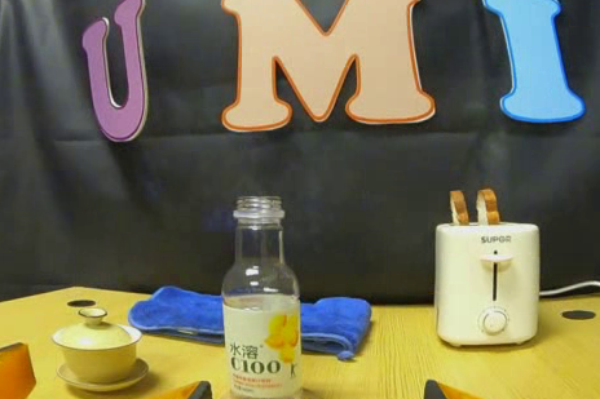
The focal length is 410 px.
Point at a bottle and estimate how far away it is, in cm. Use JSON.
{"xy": [257, 287], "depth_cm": 30.8}
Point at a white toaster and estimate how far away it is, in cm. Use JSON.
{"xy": [488, 276], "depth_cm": 45.4}
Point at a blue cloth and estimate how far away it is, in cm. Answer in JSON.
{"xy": [177, 313], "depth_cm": 53.3}
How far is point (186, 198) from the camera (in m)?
0.744
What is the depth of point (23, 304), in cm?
62.5
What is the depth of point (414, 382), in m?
0.383
